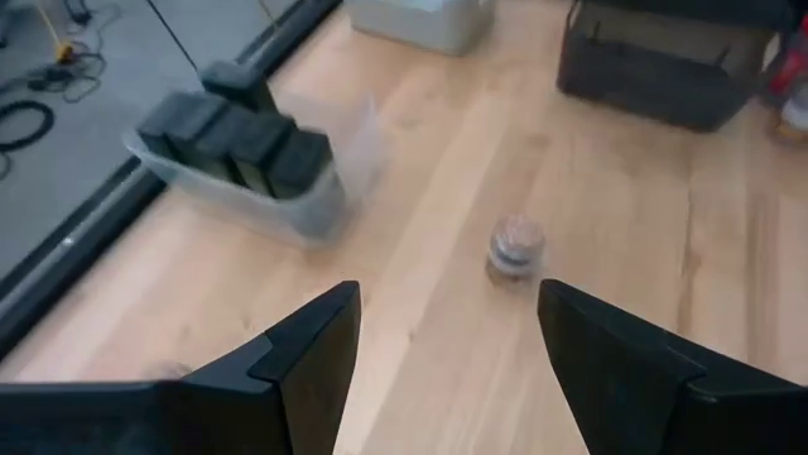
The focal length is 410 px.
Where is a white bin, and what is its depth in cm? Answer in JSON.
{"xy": [445, 25], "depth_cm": 48.2}
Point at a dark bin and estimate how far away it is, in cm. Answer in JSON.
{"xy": [669, 65], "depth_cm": 38.3}
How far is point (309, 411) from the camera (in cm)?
7.4
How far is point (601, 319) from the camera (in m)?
0.079
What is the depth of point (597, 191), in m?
0.395
